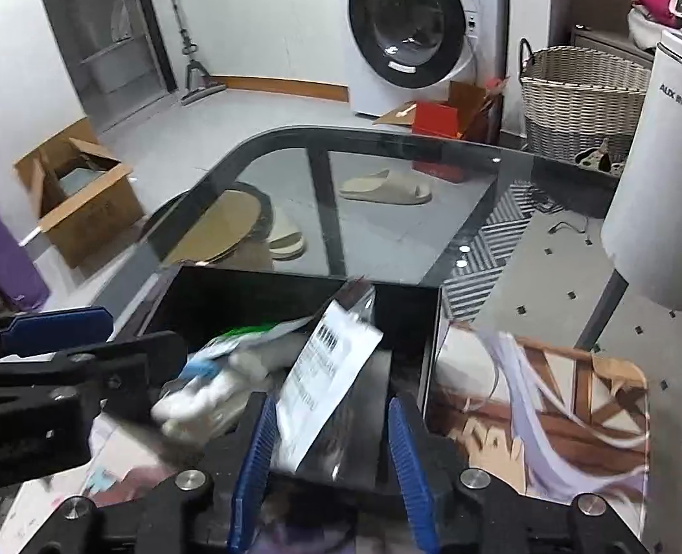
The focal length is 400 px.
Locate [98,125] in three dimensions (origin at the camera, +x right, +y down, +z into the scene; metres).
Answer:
(-1.387, -0.910, 1.872)

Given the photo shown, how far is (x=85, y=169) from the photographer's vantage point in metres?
1.059

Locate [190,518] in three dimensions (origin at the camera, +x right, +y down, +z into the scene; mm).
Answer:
(-29, 46, 62)

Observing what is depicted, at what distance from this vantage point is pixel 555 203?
417 mm

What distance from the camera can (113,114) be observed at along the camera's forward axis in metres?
1.926

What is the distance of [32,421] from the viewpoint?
0.215 ft

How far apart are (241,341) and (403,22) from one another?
137.5 centimetres

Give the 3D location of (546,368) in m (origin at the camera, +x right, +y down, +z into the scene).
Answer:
(0.149, 0.063, 0.254)

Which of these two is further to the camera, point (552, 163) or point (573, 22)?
point (573, 22)

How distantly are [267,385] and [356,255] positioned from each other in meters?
0.249

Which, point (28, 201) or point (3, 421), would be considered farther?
point (28, 201)

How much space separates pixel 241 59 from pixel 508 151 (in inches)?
73.96

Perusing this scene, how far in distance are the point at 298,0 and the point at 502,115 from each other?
38.88 inches

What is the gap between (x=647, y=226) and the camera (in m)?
0.267

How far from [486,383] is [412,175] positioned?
325mm

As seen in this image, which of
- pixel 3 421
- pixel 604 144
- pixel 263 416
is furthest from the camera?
pixel 604 144

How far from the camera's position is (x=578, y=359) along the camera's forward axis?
0.254 meters

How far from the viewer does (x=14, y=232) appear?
3.654 feet

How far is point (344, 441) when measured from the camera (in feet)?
0.582

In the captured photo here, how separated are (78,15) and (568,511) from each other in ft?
8.252

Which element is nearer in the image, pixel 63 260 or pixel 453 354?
pixel 453 354

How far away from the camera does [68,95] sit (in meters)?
1.086

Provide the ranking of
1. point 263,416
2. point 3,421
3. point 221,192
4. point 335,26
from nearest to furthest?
point 3,421 → point 263,416 → point 221,192 → point 335,26
